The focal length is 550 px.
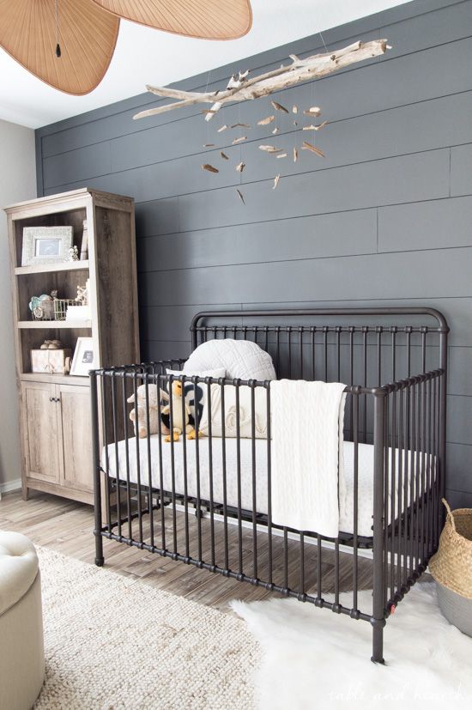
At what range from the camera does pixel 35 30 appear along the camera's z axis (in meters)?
1.15

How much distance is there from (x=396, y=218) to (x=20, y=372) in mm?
2350

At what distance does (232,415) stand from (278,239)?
35.9 inches

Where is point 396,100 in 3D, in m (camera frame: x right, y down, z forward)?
(0.67, -1.07, 2.33)

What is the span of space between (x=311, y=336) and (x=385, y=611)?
1273 mm

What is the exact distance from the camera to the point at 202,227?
118 inches

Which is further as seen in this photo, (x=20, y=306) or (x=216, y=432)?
(x=20, y=306)

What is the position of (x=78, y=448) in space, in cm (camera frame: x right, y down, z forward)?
(-88, 53, 311)

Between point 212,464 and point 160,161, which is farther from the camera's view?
point 160,161

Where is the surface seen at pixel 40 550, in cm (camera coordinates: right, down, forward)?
(-91, 91, 259)

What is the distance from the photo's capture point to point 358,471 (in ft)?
5.92

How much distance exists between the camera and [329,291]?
2.56 meters

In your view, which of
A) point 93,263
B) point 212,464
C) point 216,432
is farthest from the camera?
point 93,263

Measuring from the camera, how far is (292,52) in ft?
8.49

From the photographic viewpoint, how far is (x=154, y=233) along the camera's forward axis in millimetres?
3197

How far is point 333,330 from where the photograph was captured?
2.52 metres

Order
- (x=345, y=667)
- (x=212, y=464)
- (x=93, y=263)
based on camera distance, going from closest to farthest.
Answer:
1. (x=345, y=667)
2. (x=212, y=464)
3. (x=93, y=263)

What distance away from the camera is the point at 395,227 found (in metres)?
2.36

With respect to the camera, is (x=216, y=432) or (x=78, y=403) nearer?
(x=216, y=432)

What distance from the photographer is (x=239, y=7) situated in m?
1.01

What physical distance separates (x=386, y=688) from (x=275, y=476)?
675mm

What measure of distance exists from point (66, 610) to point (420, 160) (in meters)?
2.25

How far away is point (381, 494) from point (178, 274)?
73.5 inches
